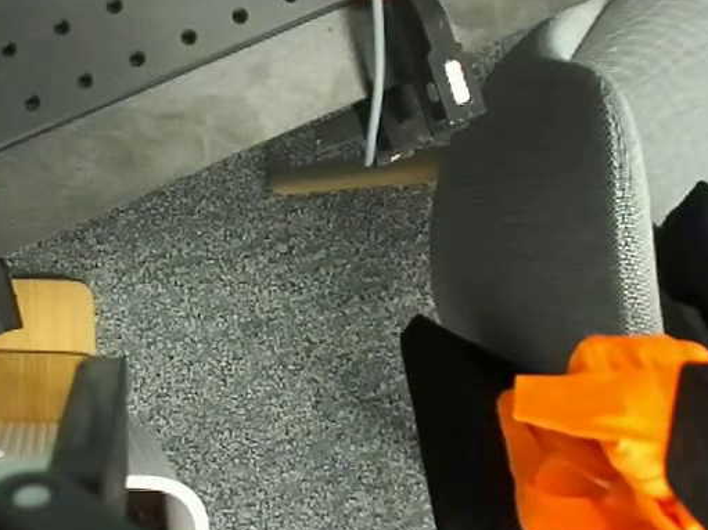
### Which of the pegboard located at x=94, y=65 and the spot at pixel x=373, y=320 is at the greater distance from the camera? Use a full sentence.
Between the spot at pixel x=373, y=320 and the pegboard located at x=94, y=65, the one that lies farther from the camera is the spot at pixel x=373, y=320.

### Let me know the depth of the spot at pixel x=542, y=68. Use a full sentence.
The spot at pixel x=542, y=68 sits 697 mm from the camera.

### Guess how far the spot at pixel x=110, y=291 is from the lens. Use a full sentence.
The distance between the lens and the spot at pixel x=110, y=291 is 1247 mm.

### Work out how far the spot at pixel x=665, y=154 is from the camera's viewpoint. Use a full sentence.
Seen from the camera, the spot at pixel x=665, y=154 lies at a depth of 888 mm.

